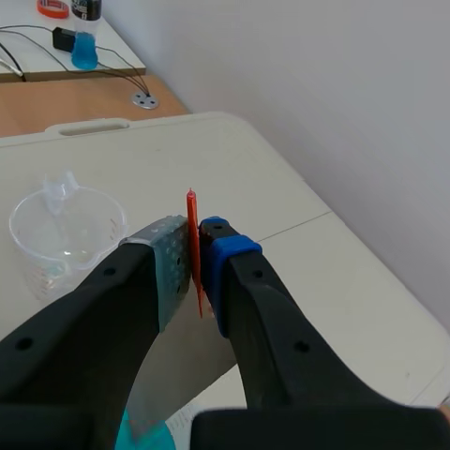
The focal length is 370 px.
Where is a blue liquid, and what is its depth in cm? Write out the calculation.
Pixel: (84, 56)
Endpoints: (83, 68), (88, 34)
Span in pixels = sqrt((88 - 83)^2 + (68 - 34)^2) = 34 px
Physical span: about 8.7 cm
Distance = focal length * physical span / span in pixels = 370 * 8.7 / 34 = 94.7 cm
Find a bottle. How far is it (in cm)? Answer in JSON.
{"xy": [86, 21], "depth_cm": 90.9}
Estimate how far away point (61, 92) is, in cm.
90.7
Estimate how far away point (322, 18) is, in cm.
64.3
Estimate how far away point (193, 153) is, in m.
0.573
